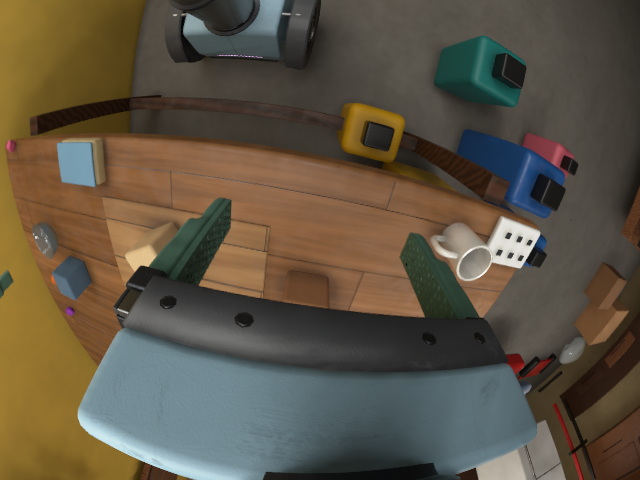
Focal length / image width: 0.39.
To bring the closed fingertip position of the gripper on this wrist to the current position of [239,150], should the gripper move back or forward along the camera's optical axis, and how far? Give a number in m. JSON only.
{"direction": "forward", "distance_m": 0.201}

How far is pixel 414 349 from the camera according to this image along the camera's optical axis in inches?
2.33

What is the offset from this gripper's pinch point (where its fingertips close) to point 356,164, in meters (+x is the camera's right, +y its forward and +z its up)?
(0.058, 0.239, 0.116)

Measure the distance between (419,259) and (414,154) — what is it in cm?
116.6

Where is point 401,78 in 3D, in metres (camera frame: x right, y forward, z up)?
(0.373, 0.949, 0.739)

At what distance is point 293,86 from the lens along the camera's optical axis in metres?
0.987

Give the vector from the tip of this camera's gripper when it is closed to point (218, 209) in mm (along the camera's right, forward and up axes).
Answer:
(-55, -25, 10)

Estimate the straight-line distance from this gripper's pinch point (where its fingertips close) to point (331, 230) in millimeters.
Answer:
270

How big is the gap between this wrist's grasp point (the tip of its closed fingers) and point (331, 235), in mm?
274

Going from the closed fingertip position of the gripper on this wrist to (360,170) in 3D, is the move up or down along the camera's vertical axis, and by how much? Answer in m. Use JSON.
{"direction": "up", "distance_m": 0.100}

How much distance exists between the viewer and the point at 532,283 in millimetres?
1584

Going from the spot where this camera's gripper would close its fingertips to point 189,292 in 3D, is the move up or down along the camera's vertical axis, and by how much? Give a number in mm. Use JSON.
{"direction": "down", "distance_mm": 20}

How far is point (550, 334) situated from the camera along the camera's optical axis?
2048 mm

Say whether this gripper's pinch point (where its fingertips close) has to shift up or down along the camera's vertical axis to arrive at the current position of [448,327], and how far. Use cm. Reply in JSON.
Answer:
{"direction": "down", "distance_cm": 3.4}

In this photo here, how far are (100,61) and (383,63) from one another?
1317 mm

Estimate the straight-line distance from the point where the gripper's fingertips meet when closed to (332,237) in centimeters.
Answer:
27.6

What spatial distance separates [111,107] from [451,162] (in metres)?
1.233

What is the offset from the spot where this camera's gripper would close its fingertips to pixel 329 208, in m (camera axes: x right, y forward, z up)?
(0.014, 0.248, 0.044)

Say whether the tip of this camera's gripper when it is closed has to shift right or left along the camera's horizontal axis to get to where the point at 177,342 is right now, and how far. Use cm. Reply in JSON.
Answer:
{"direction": "left", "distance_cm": 3.3}

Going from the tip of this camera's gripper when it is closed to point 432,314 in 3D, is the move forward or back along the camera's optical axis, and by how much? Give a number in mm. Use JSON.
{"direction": "back", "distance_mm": 41}
